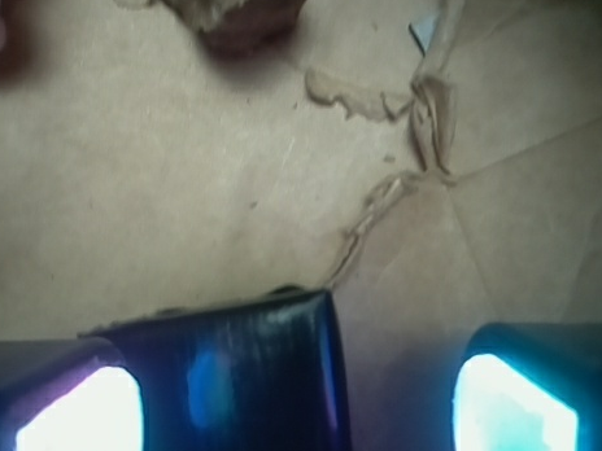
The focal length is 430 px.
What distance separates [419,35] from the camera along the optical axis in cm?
9.8

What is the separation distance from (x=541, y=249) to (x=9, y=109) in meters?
0.13

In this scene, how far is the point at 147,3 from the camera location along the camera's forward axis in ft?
0.30

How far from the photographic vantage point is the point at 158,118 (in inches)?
3.66

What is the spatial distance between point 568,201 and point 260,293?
0.250ft

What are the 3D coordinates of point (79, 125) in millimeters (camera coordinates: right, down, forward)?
(-49, -22, 90)

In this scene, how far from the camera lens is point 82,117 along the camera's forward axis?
90 mm

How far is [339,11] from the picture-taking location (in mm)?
97

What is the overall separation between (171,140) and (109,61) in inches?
0.88

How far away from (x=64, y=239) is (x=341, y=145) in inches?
2.58

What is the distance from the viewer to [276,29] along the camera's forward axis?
9.0cm

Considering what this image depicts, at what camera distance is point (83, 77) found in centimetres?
9.0

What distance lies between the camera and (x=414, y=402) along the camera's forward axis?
100 mm

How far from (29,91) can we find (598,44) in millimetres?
133

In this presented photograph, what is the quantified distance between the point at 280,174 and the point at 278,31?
33 millimetres

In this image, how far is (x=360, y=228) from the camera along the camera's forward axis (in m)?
0.10

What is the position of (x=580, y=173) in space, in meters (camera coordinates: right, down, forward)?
(0.067, -0.012, 0.102)

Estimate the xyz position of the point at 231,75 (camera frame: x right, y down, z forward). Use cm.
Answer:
(-1.6, -3.4, 9.5)
